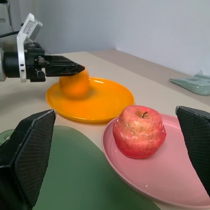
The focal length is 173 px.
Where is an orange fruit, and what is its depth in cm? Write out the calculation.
Position in the image: (74, 85)
Opposite edges: (61, 91), (90, 81)
Span in the image = sqrt((90 - 61)**2 + (91 - 81)**2) = 31 px
Actual span ~ 7.1 cm
Distance = focal length * actual span / span in the image = 173 * 7.1 / 31 = 39.6 cm
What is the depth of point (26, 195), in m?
0.064
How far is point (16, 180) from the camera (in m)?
0.059
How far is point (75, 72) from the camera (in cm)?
35.8
